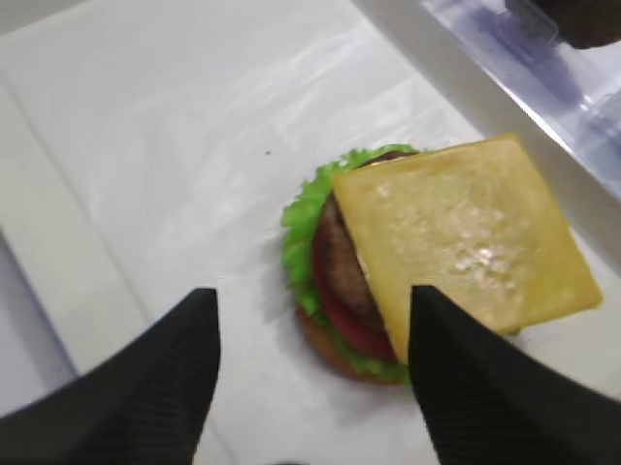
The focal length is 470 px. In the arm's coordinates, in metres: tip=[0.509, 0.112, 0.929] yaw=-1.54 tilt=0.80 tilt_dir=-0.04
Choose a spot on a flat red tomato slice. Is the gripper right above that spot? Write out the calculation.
Flat red tomato slice: at (340, 315)
Spot straight below the gripper: (295, 366)
Offset right in the picture ~ 0.017 m
Offset up in the picture ~ 0.016 m
Picture right, in the arm's axes = (cos(yaw), sin(yaw)) = (cos(-1.54), sin(-1.54)) = (0.031, -1.000)
Picture up, in the arm's axes = (-sin(yaw), cos(yaw)) = (1.000, 0.031)
Move = offset right * picture right + offset up * picture up = 0.017 * (0.031, -1.000) + 0.016 * (1.000, 0.031) = (0.017, -0.017) m
Goal = tip + move = (0.509, 0.112) + (0.017, -0.017) = (0.526, 0.095) m
Length of the move = sqrt(0.017**2 + (-0.017)**2) = 0.024 m
Lined up (within 0.02 m)? 0.024 >= 0.02, so no
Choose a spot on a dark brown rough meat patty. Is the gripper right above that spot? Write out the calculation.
Dark brown rough meat patty: at (343, 263)
Spot straight below the gripper: (295, 366)
Offset right in the picture ~ 0.017 m
Offset up in the picture ~ 0.035 m
Picture right, in the arm's axes = (cos(yaw), sin(yaw)) = (cos(-1.54), sin(-1.54)) = (0.031, -1.000)
Picture up, in the arm's axes = (-sin(yaw), cos(yaw)) = (1.000, 0.031)
Move = offset right * picture right + offset up * picture up = 0.017 * (0.031, -1.000) + 0.035 * (1.000, 0.031) = (0.036, -0.016) m
Goal = tip + move = (0.509, 0.112) + (0.036, -0.016) = (0.545, 0.096) m
Length of the move = sqrt(0.036**2 + (-0.016)**2) = 0.039 m
Lined up (within 0.02 m)? 0.039 >= 0.02, so no
